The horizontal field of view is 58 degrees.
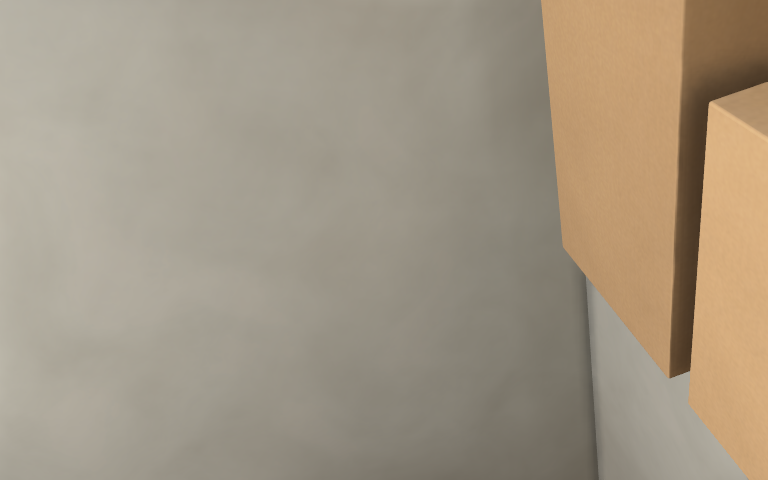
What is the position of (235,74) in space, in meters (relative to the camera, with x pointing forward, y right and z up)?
(1.185, -0.254, 0.284)

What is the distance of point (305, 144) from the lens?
4.240ft

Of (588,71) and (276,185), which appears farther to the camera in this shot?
(276,185)

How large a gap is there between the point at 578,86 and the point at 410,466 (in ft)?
4.490

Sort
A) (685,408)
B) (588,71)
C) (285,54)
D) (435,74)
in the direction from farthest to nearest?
(685,408), (435,74), (285,54), (588,71)

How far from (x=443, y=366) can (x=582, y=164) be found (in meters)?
0.921

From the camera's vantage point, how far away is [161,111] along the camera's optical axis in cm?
118.9

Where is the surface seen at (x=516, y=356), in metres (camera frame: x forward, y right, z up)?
(1.780, 0.341, -0.300)

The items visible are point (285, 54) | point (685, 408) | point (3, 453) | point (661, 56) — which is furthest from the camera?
point (3, 453)

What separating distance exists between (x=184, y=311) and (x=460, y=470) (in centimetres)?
99.4

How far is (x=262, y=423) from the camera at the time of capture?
66.35 inches

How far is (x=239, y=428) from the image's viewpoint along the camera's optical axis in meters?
1.675

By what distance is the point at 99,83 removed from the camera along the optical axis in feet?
3.731

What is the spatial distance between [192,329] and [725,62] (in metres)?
1.161

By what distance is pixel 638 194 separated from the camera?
78.6 cm

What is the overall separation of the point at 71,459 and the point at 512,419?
1.128 metres

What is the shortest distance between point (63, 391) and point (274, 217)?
1.990 ft

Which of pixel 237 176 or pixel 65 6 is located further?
pixel 237 176

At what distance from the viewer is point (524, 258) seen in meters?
1.594

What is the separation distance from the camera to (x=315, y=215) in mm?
1386

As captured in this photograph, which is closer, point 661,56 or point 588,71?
point 661,56

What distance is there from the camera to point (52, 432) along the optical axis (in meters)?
1.535

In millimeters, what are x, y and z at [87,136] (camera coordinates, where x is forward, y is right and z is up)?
(1182, -506, 177)
